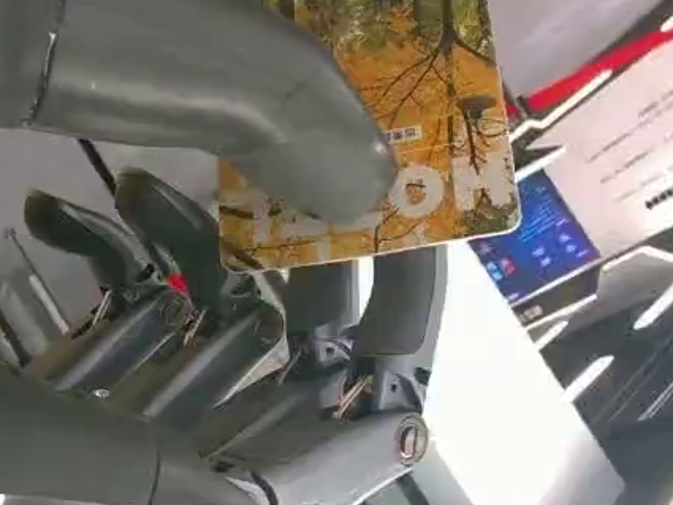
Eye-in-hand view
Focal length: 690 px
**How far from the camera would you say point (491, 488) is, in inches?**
Around 136.9 in.

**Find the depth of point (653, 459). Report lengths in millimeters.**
Around 3975 mm.

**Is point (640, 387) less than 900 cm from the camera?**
Yes.

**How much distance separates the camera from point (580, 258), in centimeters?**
Around 775.3 cm.

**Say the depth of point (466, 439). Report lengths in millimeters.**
Around 3509 mm.

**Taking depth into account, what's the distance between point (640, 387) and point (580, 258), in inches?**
Around 116.6 in.

